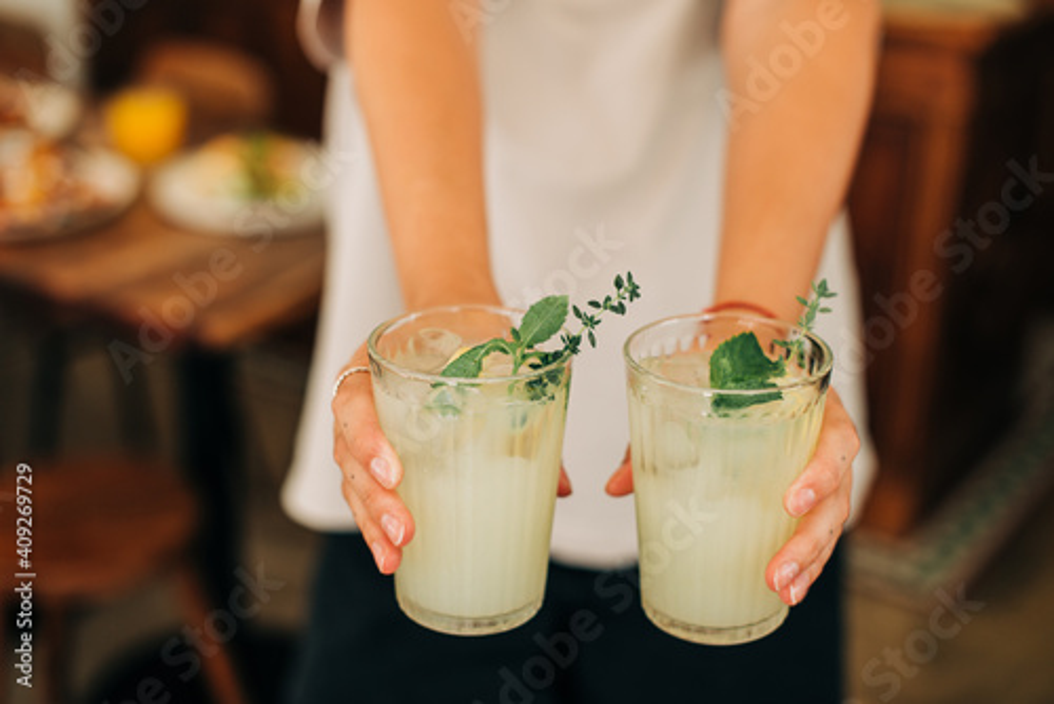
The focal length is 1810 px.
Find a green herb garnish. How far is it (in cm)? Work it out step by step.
Position in the image: (544, 331)
Edge pixels: (443, 376), (639, 289)
Size in pixels = √((639 - 443)² + (376 - 289)²) = 214 px
Physical size ≈ 9.7 cm
Distance from the camera = focal length × physical size / size in pixels = 1810 × 9.7 / 214 = 82.0 cm
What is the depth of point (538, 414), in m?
0.853
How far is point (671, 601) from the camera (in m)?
0.907
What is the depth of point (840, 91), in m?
1.073
